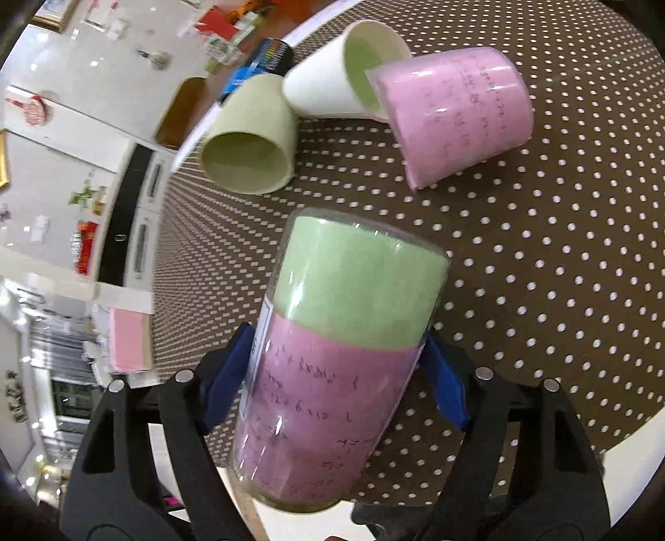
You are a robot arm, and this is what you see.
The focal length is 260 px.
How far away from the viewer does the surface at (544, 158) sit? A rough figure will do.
10 centimeters.

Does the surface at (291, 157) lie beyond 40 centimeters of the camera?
No.

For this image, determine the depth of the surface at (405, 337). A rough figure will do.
8 centimeters.

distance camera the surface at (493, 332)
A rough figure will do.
11 centimeters.

